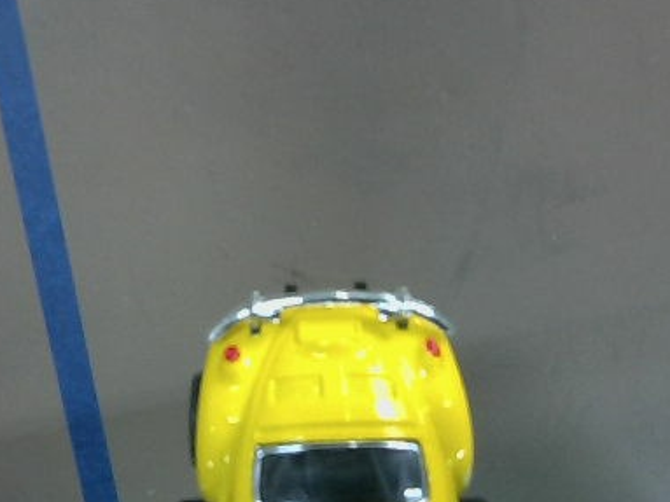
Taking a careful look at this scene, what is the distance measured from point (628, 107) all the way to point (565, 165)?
0.99 inches

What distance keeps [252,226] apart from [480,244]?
71mm

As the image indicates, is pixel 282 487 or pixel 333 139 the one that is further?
pixel 333 139

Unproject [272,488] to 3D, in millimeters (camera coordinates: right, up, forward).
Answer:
(-9, -36, 121)

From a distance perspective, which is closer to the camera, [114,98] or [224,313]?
[114,98]

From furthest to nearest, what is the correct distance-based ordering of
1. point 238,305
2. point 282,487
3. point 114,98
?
point 238,305 → point 114,98 → point 282,487

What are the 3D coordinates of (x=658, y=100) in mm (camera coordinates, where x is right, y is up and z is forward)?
(97, 45, 251)

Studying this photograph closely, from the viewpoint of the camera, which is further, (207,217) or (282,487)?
(207,217)

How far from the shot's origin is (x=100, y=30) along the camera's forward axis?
0.222 meters

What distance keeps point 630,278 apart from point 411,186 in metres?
0.078

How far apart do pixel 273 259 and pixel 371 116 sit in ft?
0.170

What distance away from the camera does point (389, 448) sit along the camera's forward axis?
123mm

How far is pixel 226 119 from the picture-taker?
233 mm

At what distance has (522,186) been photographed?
251 mm

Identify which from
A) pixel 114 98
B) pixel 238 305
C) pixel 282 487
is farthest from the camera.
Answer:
pixel 238 305

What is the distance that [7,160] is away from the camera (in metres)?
0.226

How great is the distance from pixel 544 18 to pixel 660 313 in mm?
103

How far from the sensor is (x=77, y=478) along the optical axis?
25.4 cm

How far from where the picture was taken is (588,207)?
10.08 inches

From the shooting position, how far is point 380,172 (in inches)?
9.59

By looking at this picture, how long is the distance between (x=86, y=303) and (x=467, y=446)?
14.3 cm

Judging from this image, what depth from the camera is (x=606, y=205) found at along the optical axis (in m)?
0.257

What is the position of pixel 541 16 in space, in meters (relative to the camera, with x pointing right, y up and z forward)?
(0.060, 0.068, 0.239)
